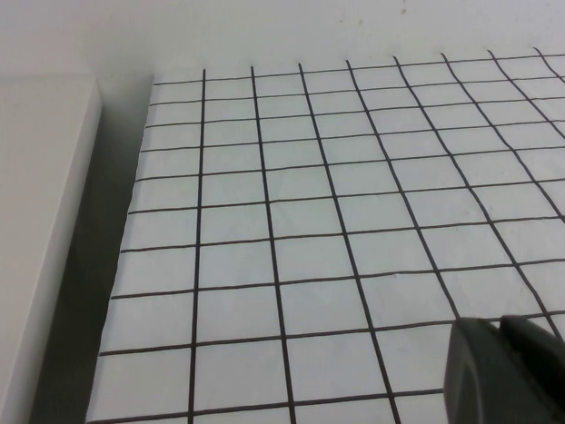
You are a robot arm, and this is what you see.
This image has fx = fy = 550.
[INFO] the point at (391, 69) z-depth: 23 inches
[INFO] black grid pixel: (334, 221)
